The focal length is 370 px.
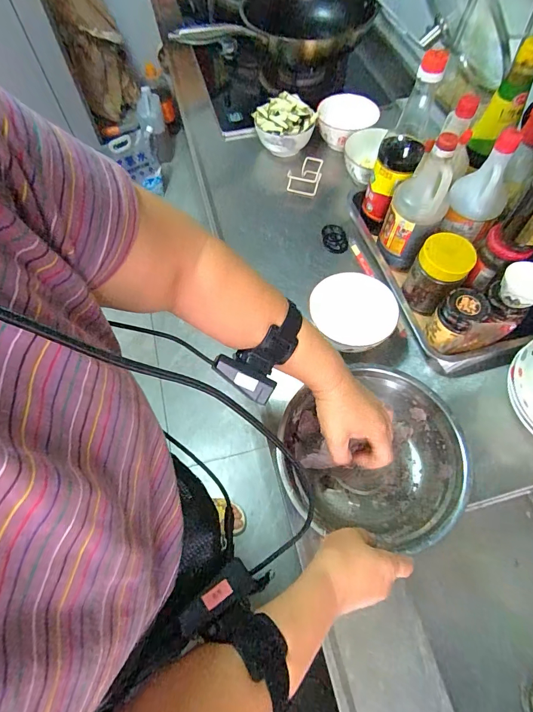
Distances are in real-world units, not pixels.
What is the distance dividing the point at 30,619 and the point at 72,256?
18.5 centimetres

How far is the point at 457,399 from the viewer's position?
58.7cm

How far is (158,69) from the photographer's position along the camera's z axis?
2.060m

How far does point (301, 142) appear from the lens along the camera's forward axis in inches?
32.50

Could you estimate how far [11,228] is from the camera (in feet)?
0.598

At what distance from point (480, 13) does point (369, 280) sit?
1.781 feet

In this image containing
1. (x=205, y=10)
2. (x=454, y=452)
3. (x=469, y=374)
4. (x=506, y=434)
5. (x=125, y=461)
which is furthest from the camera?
(x=205, y=10)

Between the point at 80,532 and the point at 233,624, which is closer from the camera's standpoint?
the point at 80,532

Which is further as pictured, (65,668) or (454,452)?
(454,452)

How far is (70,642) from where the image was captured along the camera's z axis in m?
0.182

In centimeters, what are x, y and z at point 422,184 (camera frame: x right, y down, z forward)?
(23.3, -25.6, 56.0)

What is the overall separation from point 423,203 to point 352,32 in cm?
59.1

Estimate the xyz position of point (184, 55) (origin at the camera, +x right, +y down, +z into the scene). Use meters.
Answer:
(-0.265, -0.973, 1.215)

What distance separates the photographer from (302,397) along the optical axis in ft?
1.663

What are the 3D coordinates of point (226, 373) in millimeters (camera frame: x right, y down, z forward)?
(-42, 18, 393)

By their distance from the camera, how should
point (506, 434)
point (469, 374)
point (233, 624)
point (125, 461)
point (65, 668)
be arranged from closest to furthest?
1. point (65, 668)
2. point (125, 461)
3. point (233, 624)
4. point (506, 434)
5. point (469, 374)

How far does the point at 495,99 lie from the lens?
585 mm

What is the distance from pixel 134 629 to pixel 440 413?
427 mm

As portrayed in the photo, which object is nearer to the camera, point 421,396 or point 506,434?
point 421,396

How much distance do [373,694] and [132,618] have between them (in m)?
0.341

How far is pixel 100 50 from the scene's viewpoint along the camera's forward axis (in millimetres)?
1821

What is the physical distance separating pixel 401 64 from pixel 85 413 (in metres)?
1.185

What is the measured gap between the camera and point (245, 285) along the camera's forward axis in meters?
0.346
